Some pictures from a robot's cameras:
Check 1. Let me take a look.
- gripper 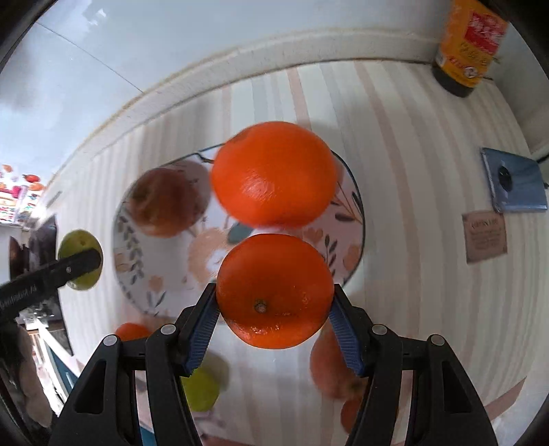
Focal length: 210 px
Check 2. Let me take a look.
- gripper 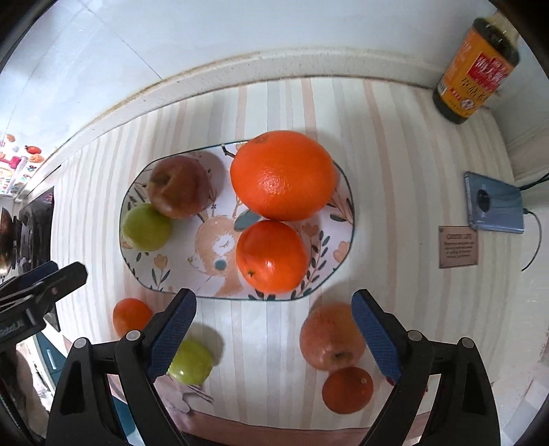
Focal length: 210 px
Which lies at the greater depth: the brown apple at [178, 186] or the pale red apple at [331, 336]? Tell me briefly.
My answer is the brown apple.

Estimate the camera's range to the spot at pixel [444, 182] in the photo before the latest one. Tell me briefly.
About 14.8 centimetres.

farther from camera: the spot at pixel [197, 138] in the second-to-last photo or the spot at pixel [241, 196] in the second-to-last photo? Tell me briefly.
It's the spot at pixel [197, 138] in the second-to-last photo.

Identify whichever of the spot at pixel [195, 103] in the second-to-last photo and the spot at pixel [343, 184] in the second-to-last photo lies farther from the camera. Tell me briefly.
It would be the spot at pixel [195, 103] in the second-to-last photo.

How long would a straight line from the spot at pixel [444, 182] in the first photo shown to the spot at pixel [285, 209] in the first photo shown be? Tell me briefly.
About 16.2 centimetres.

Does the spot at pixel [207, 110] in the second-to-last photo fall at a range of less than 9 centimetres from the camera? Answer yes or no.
No.

